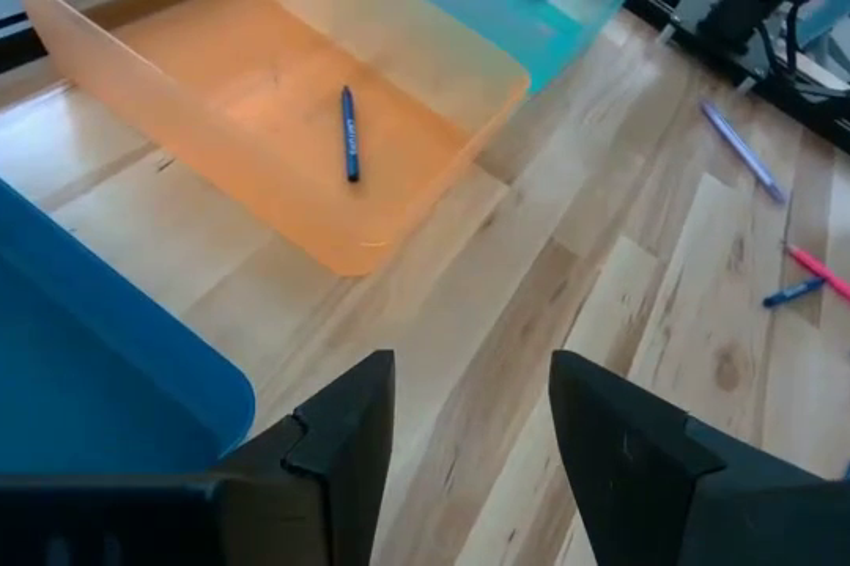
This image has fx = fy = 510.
Is the orange bin at pixel 222,73 farther from the gripper's fingertips than 20 centimetres, taking the shortest straight path?
a: No
b: Yes
b: Yes
How should the gripper move sideways to get away from the blue pen at pixel 345,93: to the left or to the right?
a: right
b: left
a: right
